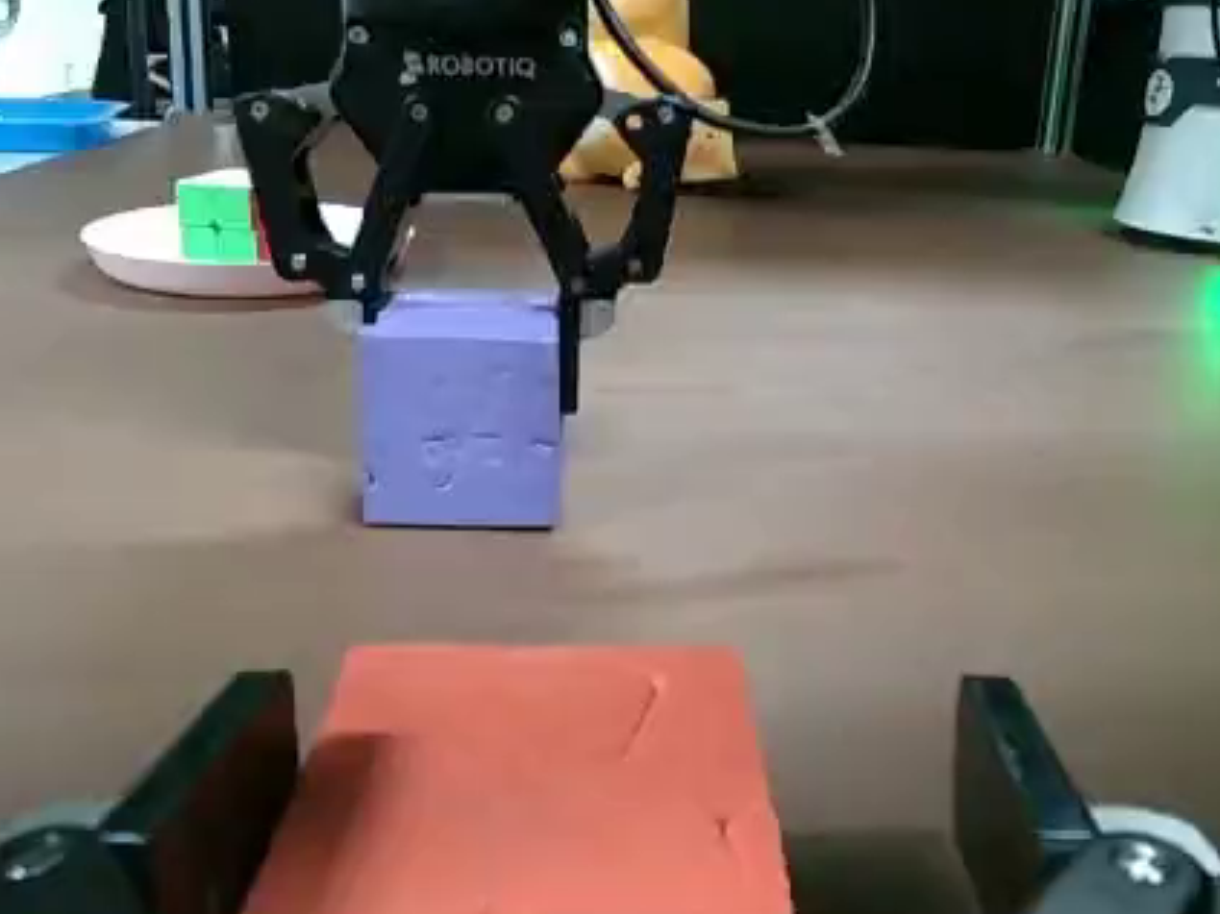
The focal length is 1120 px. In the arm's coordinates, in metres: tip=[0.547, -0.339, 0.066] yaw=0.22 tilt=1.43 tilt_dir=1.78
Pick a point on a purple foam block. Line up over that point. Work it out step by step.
Purple foam block: at (460, 413)
Going straight down, the gripper lands at: (631, 738)
Offset right in the image: about -0.063 m
Offset up in the image: about 0.178 m
Image right, in the arm's axes = (cos(yaw), sin(yaw)) = (cos(0.22), sin(0.22)) = (0.976, 0.218)
Image up, in the arm's axes = (-sin(yaw), cos(yaw)) = (-0.218, 0.976)
Move = offset right * image right + offset up * image up = -0.063 * (0.976, 0.218) + 0.178 * (-0.218, 0.976) = (-0.100, 0.160) m
Target = tip + move = (0.547, -0.339) + (-0.100, 0.160) = (0.447, -0.179) m
Distance to move = sqrt((-0.100)^2 + 0.160^2) = 0.189 m
Lined up already (within 0.02 m)? 0.189 >= 0.02, so no
